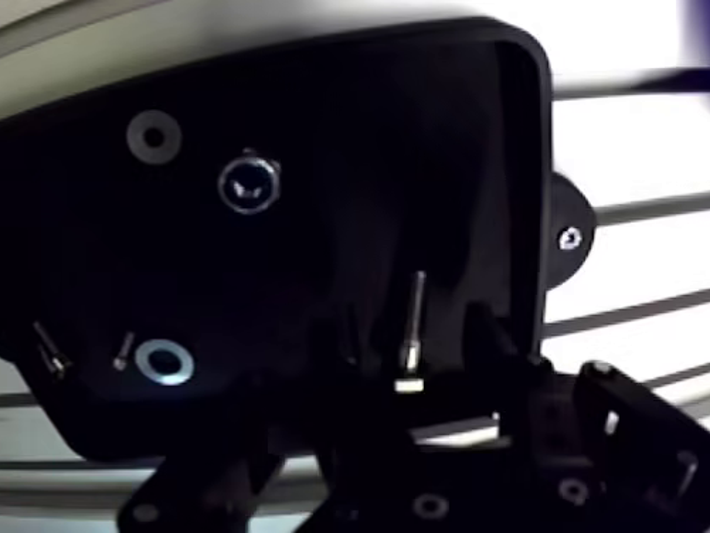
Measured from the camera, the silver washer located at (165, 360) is 19.6 cm away.
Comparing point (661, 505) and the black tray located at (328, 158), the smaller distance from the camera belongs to point (661, 505).
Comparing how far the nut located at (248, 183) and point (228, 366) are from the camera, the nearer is the nut located at (248, 183).
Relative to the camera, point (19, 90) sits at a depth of 14.5 cm.
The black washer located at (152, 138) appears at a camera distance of 15.3 cm.
